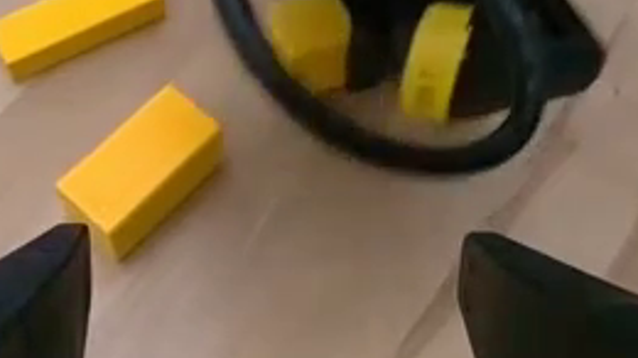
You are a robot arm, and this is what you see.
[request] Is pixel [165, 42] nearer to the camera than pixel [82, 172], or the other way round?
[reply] pixel [82, 172]
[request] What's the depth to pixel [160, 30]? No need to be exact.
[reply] 35 cm
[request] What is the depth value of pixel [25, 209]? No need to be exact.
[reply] 31 cm
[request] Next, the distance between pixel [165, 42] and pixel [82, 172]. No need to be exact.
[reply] 9 cm
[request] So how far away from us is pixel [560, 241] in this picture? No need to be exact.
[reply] 33 cm
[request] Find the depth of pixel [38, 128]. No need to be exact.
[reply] 32 cm
